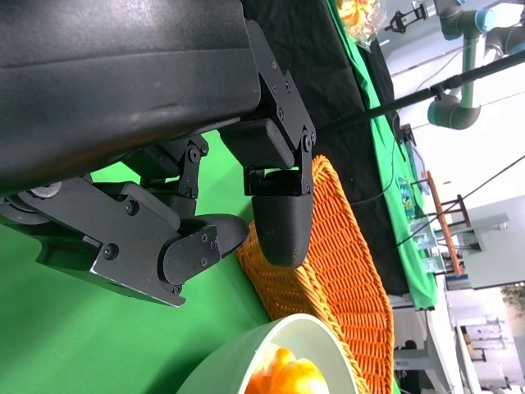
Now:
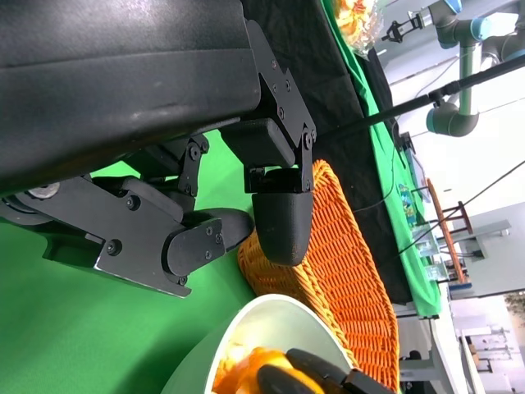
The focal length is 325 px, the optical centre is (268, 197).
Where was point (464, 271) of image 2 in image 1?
[461, 263]
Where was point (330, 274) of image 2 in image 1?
[328, 267]
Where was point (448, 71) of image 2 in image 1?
[451, 63]
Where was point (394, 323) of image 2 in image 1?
[390, 316]
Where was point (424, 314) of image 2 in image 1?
[420, 306]
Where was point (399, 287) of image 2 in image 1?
[396, 279]
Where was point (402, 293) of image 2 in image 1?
[399, 284]
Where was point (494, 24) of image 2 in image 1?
[498, 15]
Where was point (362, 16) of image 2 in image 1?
[365, 7]
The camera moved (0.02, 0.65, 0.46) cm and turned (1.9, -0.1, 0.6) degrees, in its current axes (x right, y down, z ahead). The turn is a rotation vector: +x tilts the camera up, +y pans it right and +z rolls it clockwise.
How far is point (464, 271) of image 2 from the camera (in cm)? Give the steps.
Match in image 1: (461, 263)
Lens distortion: small
With the camera's turn undone = (461, 263) rotated by (-1.9, 0.1, -0.6) degrees = (464, 272)
Disparity in y = 272 - 271 = 1 px, too small to triangulate
Depth: about 141.1 cm
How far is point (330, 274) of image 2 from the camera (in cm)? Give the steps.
Match in image 1: (328, 267)
Lens distortion: small
With the camera's turn undone = (328, 267) rotated by (-1.9, 0.1, -0.6) degrees = (330, 278)
Disparity in y = 278 - 274 = 4 px, too small to triangulate
Depth: about 46.0 cm
